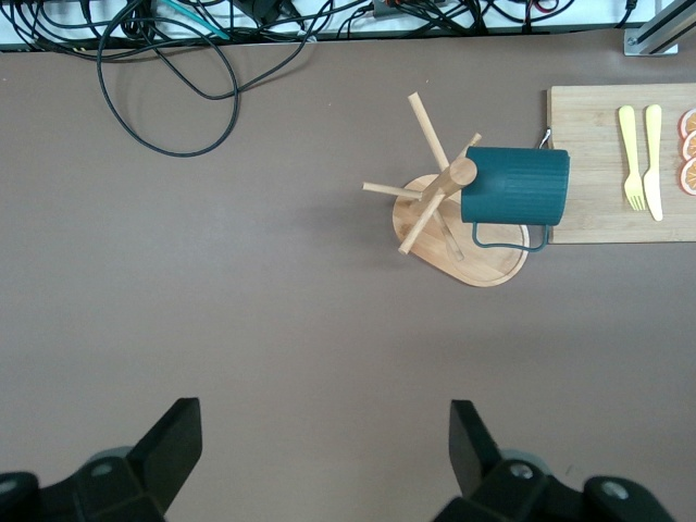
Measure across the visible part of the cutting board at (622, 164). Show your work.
Real size ≈ 23.6 cm
Endpoints: (621, 86), (624, 241)
Size in the image = √((624 − 621)² + (241 − 86)²) = 155 px
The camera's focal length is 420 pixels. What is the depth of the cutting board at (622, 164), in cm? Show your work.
Depth = focal length × real size ÷ size in the image = 420 × 23.6 ÷ 155 = 63.9 cm
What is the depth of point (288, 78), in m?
0.659
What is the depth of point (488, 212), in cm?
40.7
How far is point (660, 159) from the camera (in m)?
0.632
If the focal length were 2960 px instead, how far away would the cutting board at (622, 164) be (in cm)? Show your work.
Depth = focal length × real size ÷ size in the image = 2960 × 23.6 ÷ 155 = 450.7 cm
